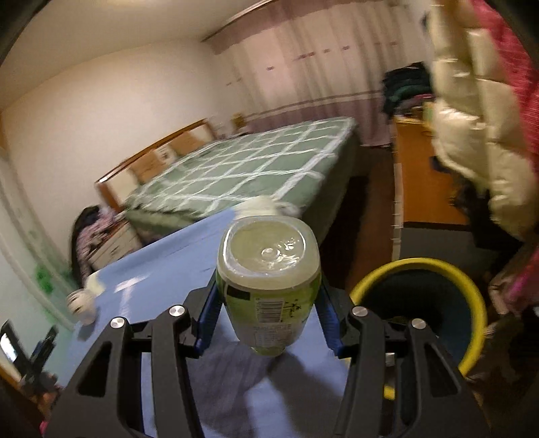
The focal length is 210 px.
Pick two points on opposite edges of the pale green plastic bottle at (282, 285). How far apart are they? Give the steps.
Actual size ≈ 4.7 cm
Opposite edges: (217, 287), (320, 284)
Size in the image = sqrt((320 - 217)^2 + (287 - 284)^2) = 103 px
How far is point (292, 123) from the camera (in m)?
2.870
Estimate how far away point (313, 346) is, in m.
0.200
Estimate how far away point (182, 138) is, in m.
2.498
